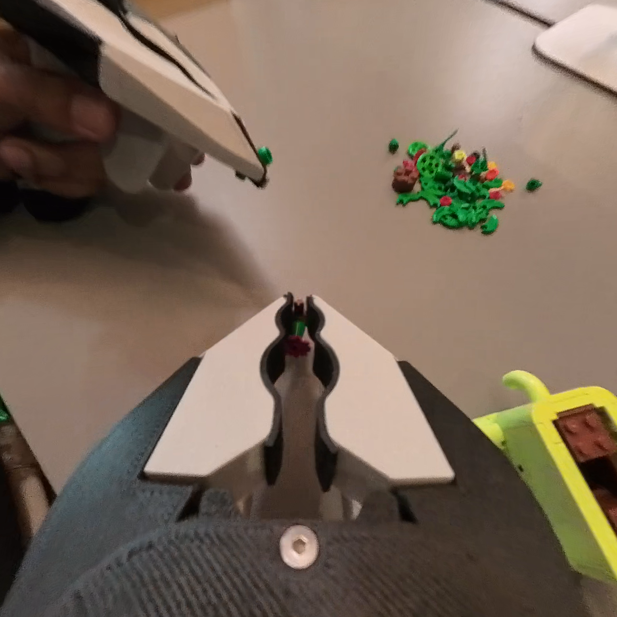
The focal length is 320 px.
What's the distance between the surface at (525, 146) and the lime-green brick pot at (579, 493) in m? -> 0.267 meters
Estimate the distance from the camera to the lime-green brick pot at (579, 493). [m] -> 0.111 meters
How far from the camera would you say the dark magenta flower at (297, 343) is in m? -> 0.157 meters
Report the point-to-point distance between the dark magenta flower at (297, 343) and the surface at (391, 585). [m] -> 0.116 meters
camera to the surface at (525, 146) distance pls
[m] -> 0.272 meters
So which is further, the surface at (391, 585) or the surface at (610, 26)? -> The surface at (610, 26)
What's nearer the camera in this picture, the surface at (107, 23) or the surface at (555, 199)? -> The surface at (107, 23)
